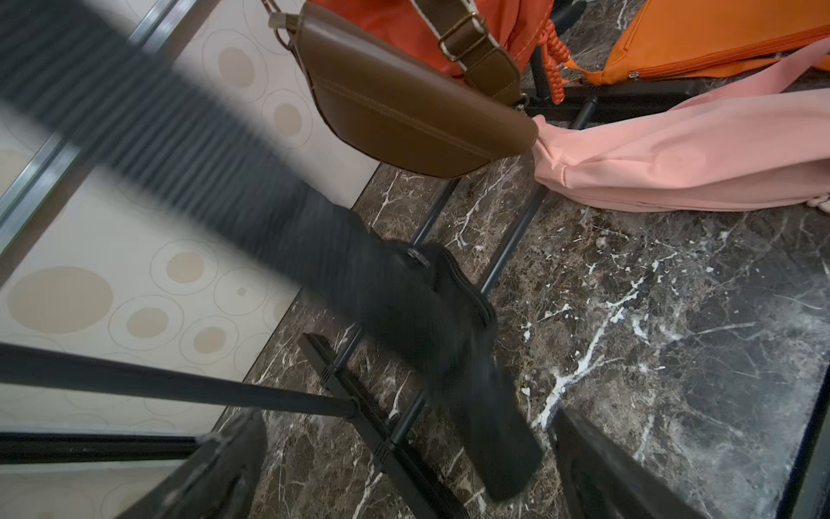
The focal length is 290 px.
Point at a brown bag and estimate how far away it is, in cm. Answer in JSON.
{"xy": [419, 121], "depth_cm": 25.5}
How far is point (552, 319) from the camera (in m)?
0.362
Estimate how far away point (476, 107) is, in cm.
24.7
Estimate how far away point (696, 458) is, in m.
0.253
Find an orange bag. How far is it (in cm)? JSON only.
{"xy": [704, 38], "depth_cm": 37.2}
